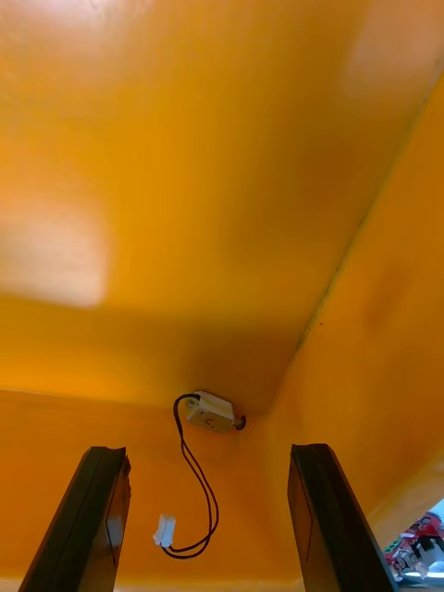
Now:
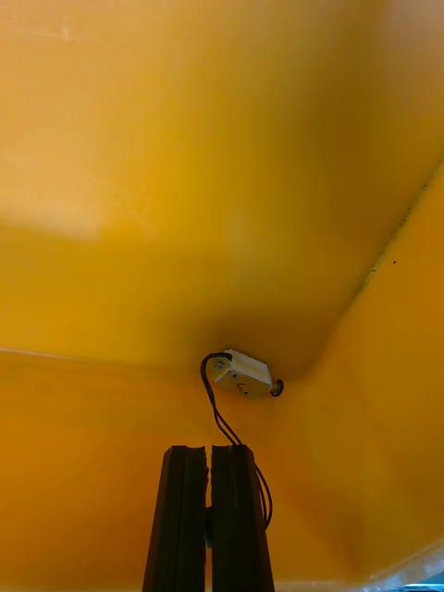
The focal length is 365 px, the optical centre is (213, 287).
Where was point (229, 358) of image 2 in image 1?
[198, 398]
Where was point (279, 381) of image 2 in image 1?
[243, 417]
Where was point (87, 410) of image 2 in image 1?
[84, 439]
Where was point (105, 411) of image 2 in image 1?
[99, 440]
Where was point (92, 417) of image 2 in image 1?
[88, 445]
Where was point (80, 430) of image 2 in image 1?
[78, 456]
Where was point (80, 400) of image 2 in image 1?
[78, 432]
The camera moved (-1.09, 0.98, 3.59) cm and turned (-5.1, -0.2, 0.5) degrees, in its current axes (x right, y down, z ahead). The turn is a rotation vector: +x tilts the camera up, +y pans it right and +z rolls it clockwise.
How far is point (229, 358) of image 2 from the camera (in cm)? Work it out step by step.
Same point in image 1: (198, 398)
Lens distortion: small
With the camera's turn undone = (198, 398) rotated by (5.1, 0.2, -0.5) degrees = (200, 363)
Disparity in x = 200 - 229 = -29 px
Pixels from centre = 200 - 213 = -13 px
Depth = (focal length * move right - pixels from centre * move ahead) / disparity = (365 * (-1.09) - (-13) * 3.59) / (-29) = (-397.85 - (-46.67)) / (-29) = -351.18 / (-29) = 12.1 cm
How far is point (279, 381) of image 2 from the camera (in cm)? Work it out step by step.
Same point in image 1: (243, 417)
Lens distortion: small
With the camera's turn undone = (243, 417) rotated by (5.1, 0.2, -0.5) degrees = (244, 381)
Disparity in x = 244 - 279 = -35 px
Pixels from centre = 244 - 213 = 31 px
Depth = (focal length * move right - pixels from centre * move ahead) / disparity = (365 * (-1.09) - 31 * 3.59) / (-35) = (-397.85 - 111.29) / (-35) = -509.14 / (-35) = 14.5 cm
